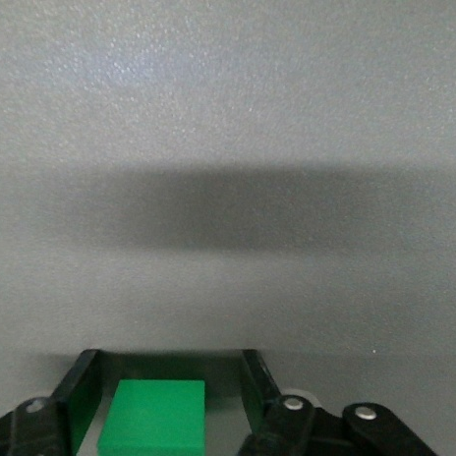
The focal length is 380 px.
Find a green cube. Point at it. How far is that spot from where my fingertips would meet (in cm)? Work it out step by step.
Where the fingertips would meet: pixel (171, 384), depth ~ 16.4 cm
Green cube: pixel (152, 425), depth ~ 12.6 cm
Forward = object depth - fingertip depth = 12.6 - 16.4 = -3.8 cm
Right of the fingertips ~ -0.4 cm
Down from the fingertips ~ -0.1 cm
Distance = sqrt(forward**2 + right**2 + down**2) = sqrt((-3.8)**2 + (-0.4)**2 + (-0.1)**2) = 3.8 cm
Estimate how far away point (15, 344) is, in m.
0.14
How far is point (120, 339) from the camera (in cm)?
14.4
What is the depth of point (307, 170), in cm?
12.7
